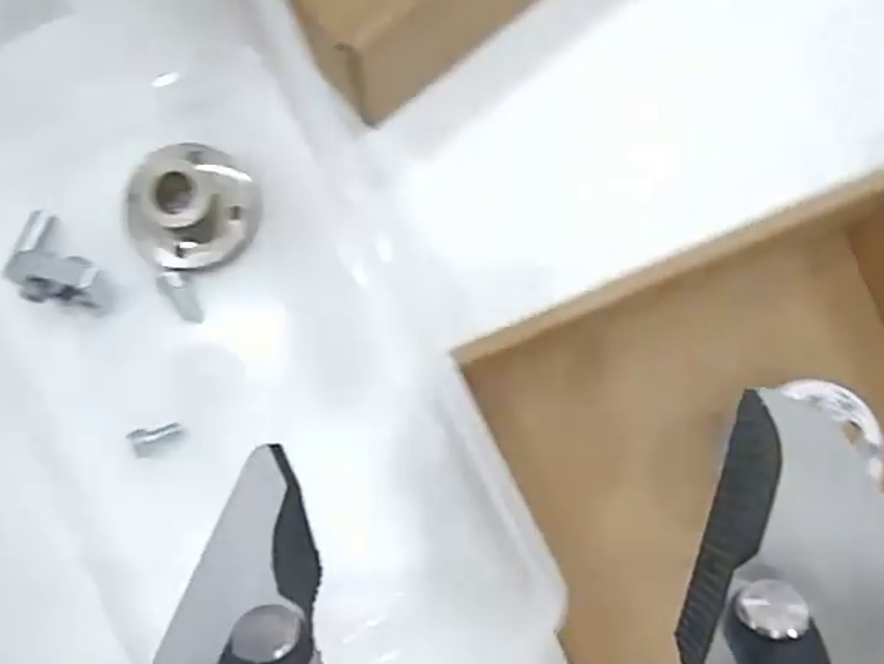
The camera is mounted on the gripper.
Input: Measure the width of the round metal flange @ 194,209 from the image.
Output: 56 mm
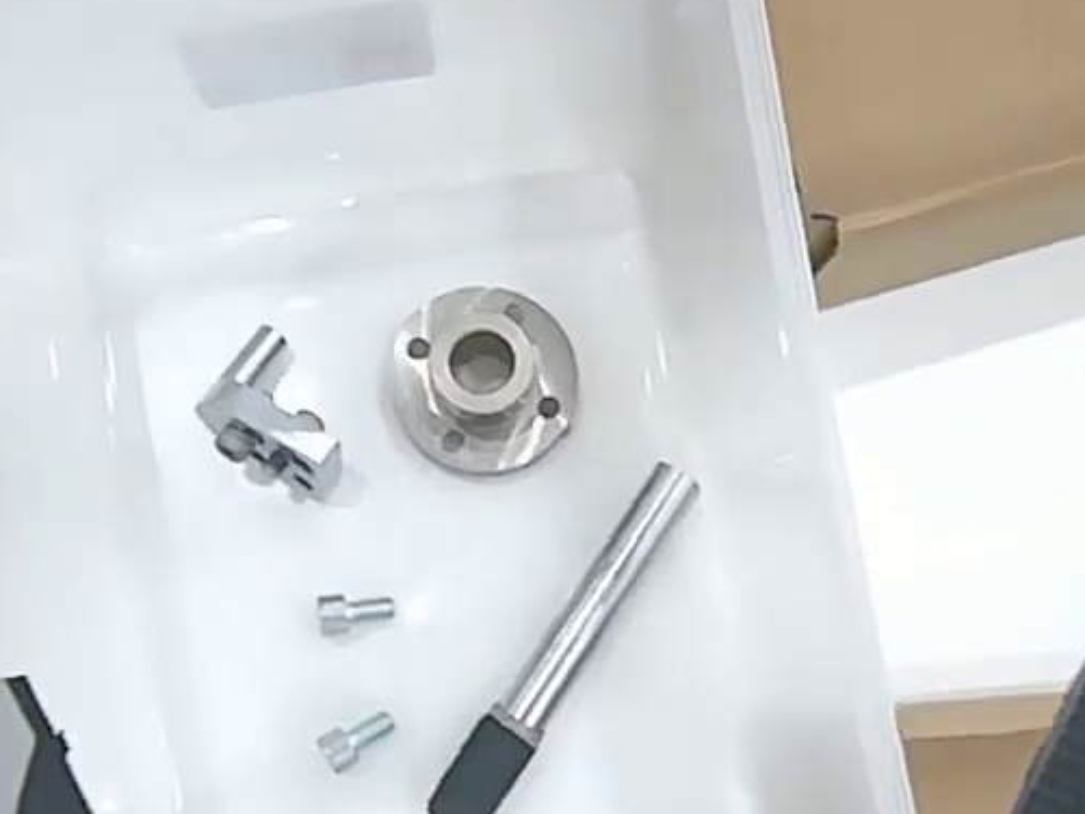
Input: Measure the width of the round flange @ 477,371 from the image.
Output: 57 mm
